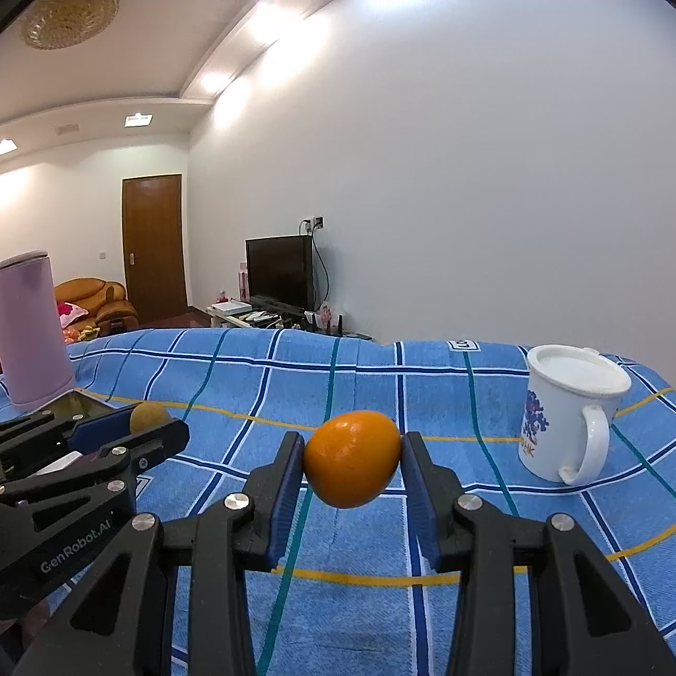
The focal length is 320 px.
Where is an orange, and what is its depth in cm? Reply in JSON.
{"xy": [353, 454], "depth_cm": 10.6}
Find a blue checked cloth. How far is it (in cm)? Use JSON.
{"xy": [353, 611], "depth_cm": 13.5}
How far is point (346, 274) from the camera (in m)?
1.714
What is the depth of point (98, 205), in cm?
277.8
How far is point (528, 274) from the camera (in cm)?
101.7
